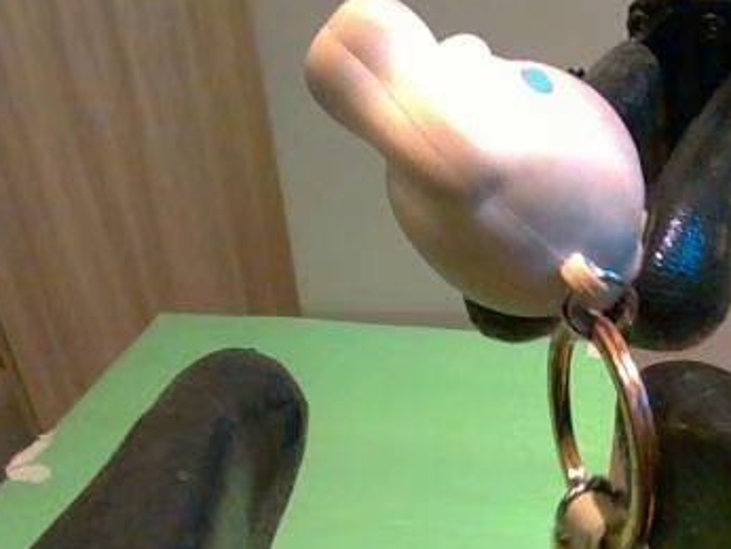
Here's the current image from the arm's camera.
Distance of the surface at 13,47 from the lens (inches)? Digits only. 36.5
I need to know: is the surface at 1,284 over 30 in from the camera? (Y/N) Y
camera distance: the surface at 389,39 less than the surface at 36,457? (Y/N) Y
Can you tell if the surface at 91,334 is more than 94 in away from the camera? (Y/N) N
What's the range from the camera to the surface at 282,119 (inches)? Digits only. 29.2
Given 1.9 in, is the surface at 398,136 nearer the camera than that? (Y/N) N
